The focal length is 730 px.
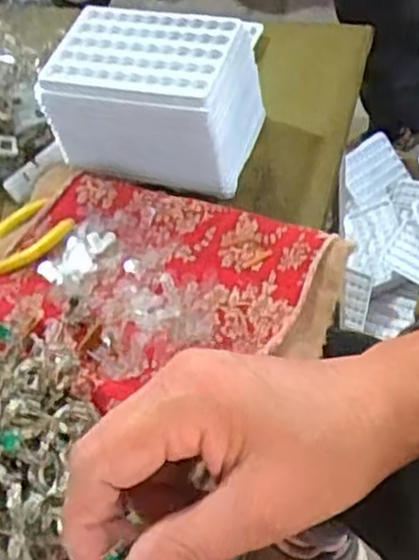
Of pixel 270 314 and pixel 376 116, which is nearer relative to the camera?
pixel 270 314

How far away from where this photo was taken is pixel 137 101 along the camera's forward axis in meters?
0.475

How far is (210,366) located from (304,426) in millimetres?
37

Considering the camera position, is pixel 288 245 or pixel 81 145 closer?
pixel 288 245

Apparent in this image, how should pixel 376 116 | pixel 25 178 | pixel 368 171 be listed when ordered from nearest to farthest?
pixel 25 178 → pixel 368 171 → pixel 376 116

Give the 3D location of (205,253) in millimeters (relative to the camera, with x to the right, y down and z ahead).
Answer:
(-2, -17, 475)

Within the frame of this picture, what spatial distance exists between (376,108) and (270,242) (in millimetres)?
1019

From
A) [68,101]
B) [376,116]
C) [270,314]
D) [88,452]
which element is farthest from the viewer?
[376,116]

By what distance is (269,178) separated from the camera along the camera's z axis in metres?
0.533

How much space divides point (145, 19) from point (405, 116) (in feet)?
3.272

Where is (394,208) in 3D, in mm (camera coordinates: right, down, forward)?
(260, -99, 1010)

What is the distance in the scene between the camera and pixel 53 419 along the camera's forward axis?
0.405 metres

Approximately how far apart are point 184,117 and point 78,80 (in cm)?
7.8

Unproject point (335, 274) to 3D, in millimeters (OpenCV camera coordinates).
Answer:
(78, -3, 451)

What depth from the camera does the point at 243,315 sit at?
441mm

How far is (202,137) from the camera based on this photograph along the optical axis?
482mm

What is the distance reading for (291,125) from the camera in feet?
1.809

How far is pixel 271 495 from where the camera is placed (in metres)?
0.237

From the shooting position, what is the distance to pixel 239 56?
501 mm

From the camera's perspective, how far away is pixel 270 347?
0.421 meters

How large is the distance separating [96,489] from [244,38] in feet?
1.160

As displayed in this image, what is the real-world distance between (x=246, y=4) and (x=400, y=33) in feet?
2.503

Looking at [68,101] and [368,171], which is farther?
[368,171]
